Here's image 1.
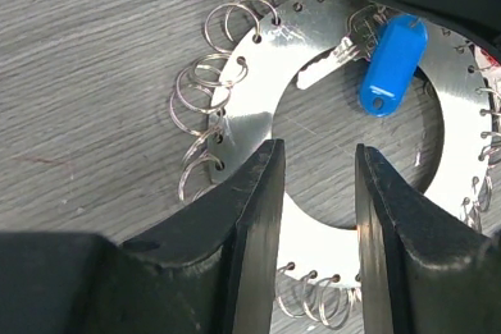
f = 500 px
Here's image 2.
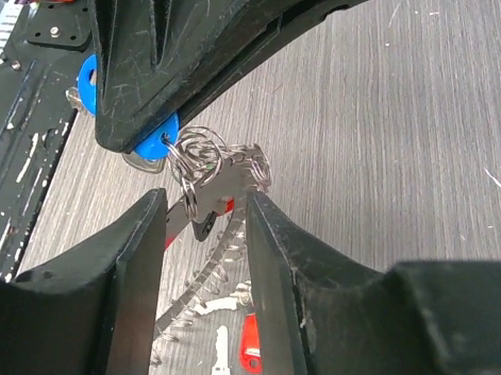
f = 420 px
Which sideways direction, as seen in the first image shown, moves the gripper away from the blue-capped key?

left

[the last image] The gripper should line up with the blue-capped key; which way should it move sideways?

left

